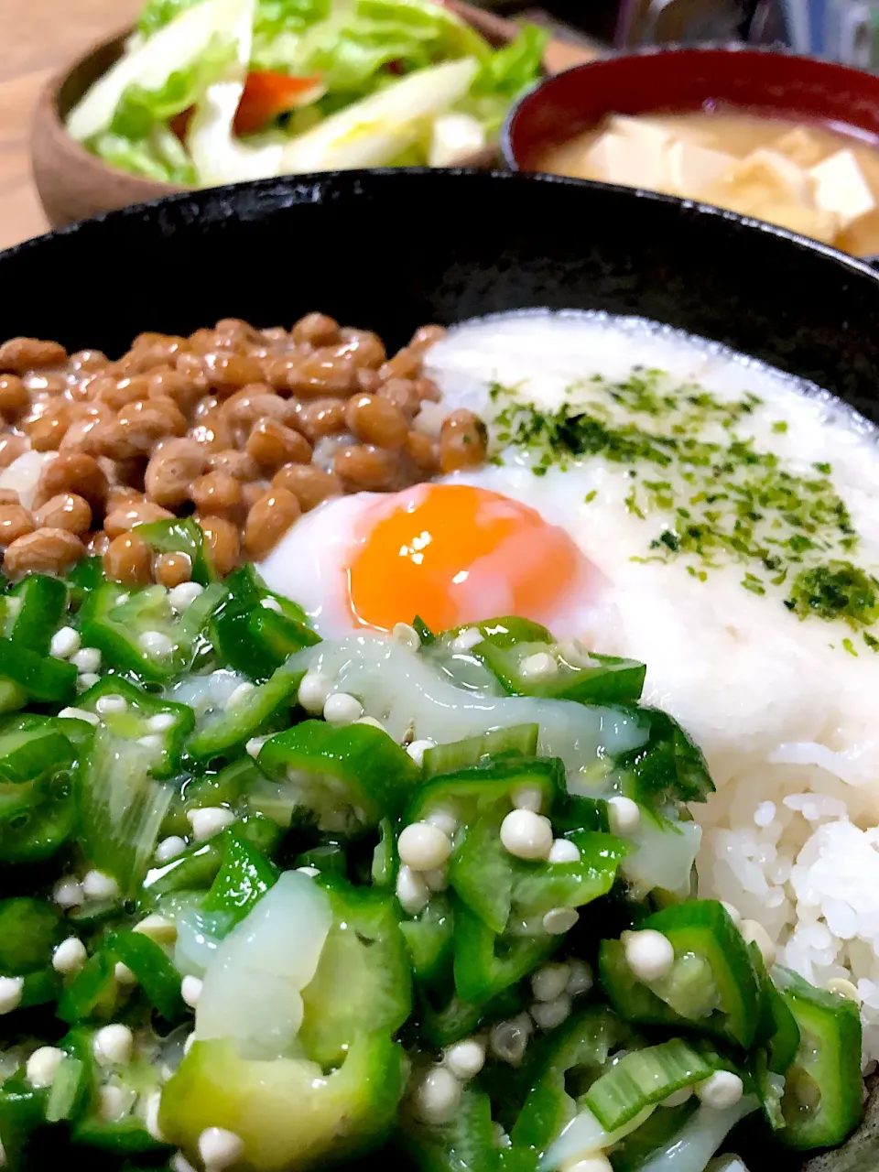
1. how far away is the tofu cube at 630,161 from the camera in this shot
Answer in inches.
16.1 in
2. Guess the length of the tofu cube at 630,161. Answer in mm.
21 mm
